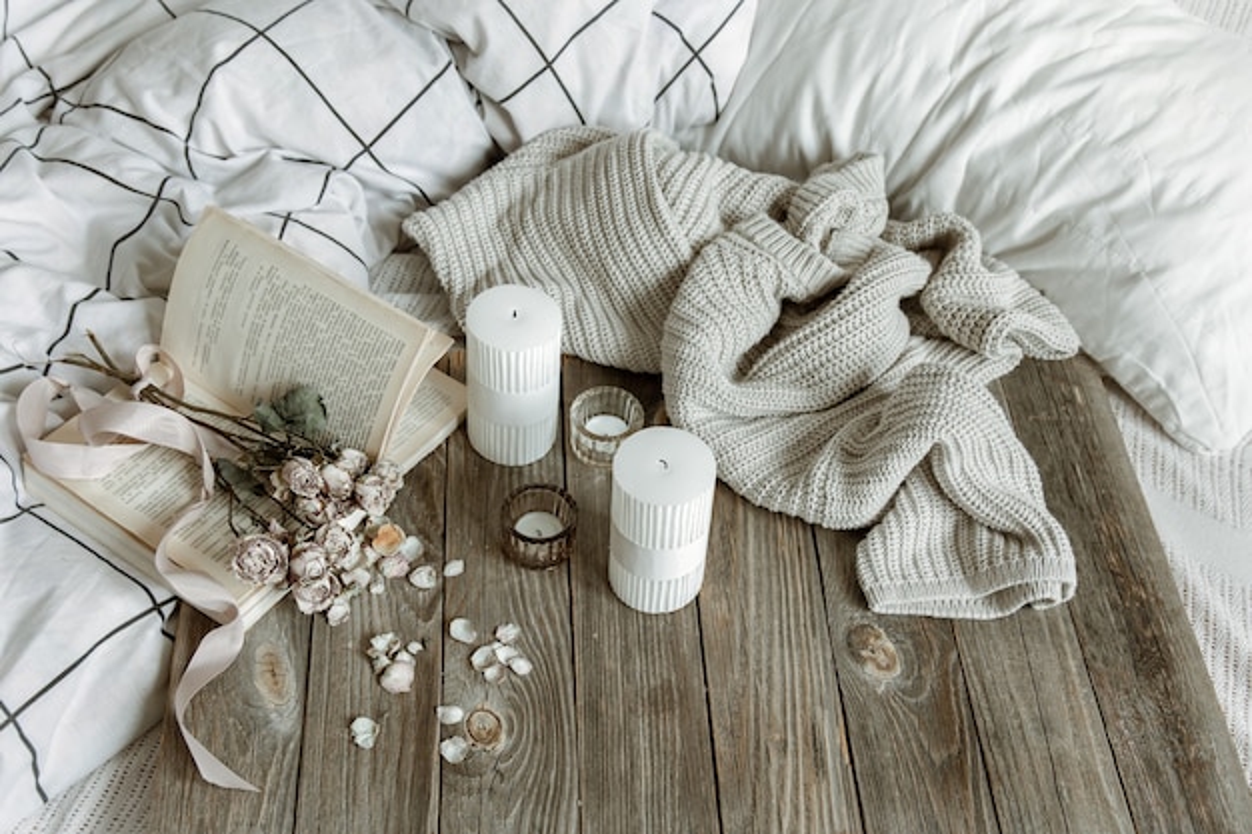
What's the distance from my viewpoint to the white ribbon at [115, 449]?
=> 125.0 centimetres
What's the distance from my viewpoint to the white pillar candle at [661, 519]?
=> 115.9 centimetres
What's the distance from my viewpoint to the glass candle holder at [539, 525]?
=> 128.0 centimetres
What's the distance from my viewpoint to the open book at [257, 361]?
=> 127.8 centimetres
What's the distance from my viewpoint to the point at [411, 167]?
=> 144.3 centimetres
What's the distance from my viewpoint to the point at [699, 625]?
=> 123.5 centimetres
